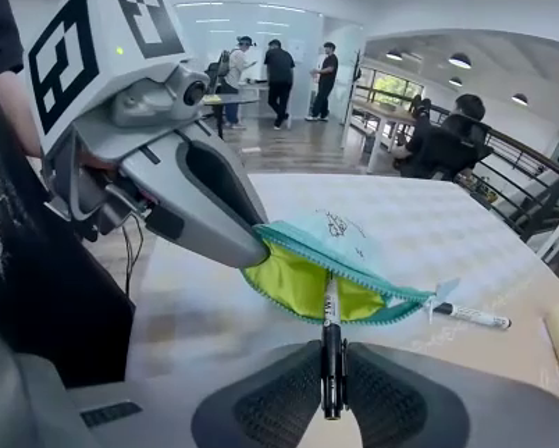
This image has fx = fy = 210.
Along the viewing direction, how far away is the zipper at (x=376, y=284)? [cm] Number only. 11.9
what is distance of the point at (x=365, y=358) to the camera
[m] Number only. 0.076
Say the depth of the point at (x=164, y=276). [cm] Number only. 26.6
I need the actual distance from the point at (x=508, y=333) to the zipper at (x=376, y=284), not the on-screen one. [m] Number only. 0.279
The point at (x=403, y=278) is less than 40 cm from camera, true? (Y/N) Y
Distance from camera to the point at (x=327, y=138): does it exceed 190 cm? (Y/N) Y
